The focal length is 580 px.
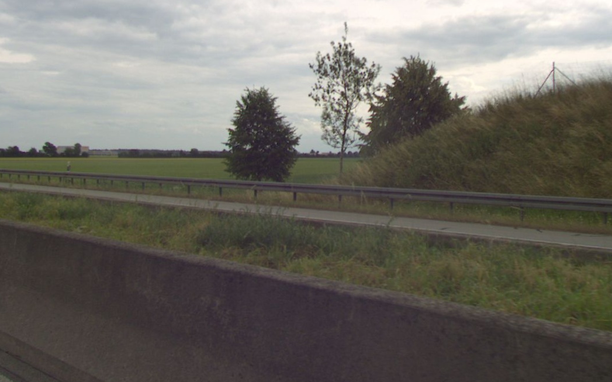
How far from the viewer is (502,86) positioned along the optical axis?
25461 millimetres

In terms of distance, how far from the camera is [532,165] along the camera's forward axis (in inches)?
807

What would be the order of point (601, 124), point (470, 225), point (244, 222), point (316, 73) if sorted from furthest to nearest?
point (316, 73) > point (601, 124) > point (470, 225) > point (244, 222)

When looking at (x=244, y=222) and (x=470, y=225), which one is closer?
(x=244, y=222)

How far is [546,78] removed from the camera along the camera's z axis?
24415 millimetres

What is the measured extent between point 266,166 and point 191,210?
1766 cm

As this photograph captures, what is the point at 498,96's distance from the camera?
25.5 m

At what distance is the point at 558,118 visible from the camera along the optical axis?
21765 mm

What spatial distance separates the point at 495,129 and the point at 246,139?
56.1 ft

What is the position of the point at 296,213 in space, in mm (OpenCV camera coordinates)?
(-303, 641, 17749)

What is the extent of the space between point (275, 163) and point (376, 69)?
38.0 ft

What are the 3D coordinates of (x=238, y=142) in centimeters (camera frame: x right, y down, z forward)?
(-427, -297, 3669)

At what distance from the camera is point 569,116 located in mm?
21209

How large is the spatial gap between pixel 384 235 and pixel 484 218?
191 inches

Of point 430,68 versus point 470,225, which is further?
point 430,68

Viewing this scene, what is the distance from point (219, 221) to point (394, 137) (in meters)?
21.6

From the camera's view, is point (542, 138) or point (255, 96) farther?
point (255, 96)

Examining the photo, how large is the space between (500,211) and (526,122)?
4.86 m

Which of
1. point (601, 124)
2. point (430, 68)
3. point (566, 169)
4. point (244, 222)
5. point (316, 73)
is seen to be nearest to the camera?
point (244, 222)

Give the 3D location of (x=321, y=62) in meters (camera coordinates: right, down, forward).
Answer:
(0.73, -5.97, 27.62)

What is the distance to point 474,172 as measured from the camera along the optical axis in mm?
20974

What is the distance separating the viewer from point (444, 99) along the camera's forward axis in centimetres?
3469

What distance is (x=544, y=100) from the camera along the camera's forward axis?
2394 centimetres
